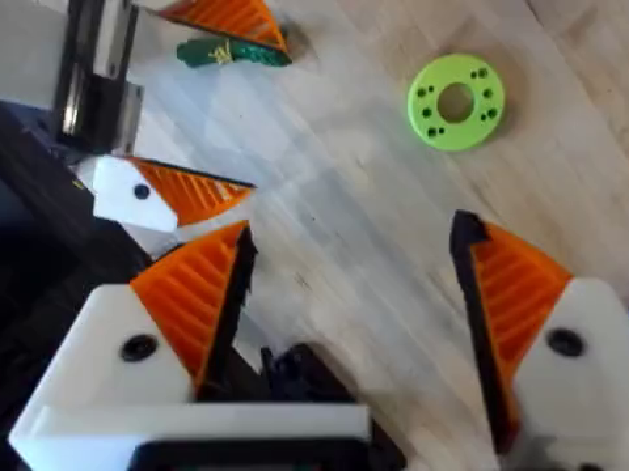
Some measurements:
**What is the depth value of the spot at 256,138? Tell me briefly.**
Depth: 19.1 in.

**If I'm looking through this camera, how far away is the spot at 121,151? Tell me briefly.**
About 12.9 in.

**Has the spot at 364,304 got more than 41 in of space between it and the camera? True or false?**
False

**how far behind the spot at 43,32, depth-wise, is the spot at 237,342? Answer in a sentence.**
I'd say 10.8 in.

**I need the actual distance from the spot at 256,138 to the spot at 43,32, not the on-screen one. Tell me briefly.**
About 9.2 in.

**Find the distance between the spot at 364,304 and the spot at 121,151. Tell me briefly.**
Around 11.7 in, point to point.

**Which is at less depth: the spot at 161,106 or the spot at 147,373? Answer in a sentence.**
The nearer one is the spot at 147,373.

